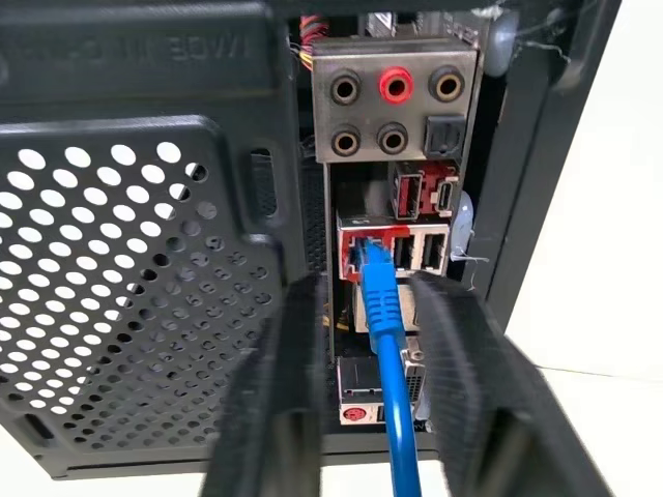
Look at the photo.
how far away is the surface at (598, 16) from the camera in this shot
(Unit: cm) Use a full sentence.
The surface at (598, 16) lies at roughly 8.6 cm from the camera.
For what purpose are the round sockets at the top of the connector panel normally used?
They are normally used to connect audio equipment such as speakers, headphones or microphones.
For the port near (363, 253) and the surface at (237, 121), whose distance to the camera is larger? Use a full sentence.
Of the port near (363, 253) and the surface at (237, 121), the more remote from the camera is the port near (363, 253).
Work out how far the port near (363, 253) is from the surface at (237, 121). (Unit: cm) Use a full sentence.
The segment joining the port near (363, 253) and the surface at (237, 121) has a length of 4.9 cm.
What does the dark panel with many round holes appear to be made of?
Painted metal
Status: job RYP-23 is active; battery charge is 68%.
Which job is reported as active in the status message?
The active job is RYP-23.
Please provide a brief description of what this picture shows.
The picture shows the rear of a black computer case with various ports, a blue cable at one of them, and blurred dark gripper fingers in the foreground.
